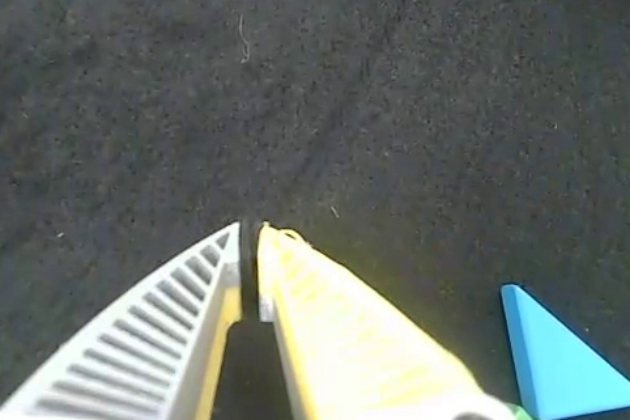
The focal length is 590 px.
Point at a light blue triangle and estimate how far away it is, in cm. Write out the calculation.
Pixel: (558, 365)
Endpoints: (523, 404), (580, 338)
Size in pixels = √((580 − 523)² + (404 − 338)²) = 87 px
Physical size ≈ 2.3 cm
Distance from the camera = focal length × physical size / size in pixels = 590 × 2.3 / 87 = 15.6 cm
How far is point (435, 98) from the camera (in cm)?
17.4
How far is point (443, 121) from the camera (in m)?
0.173
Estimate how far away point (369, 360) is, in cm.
9.1
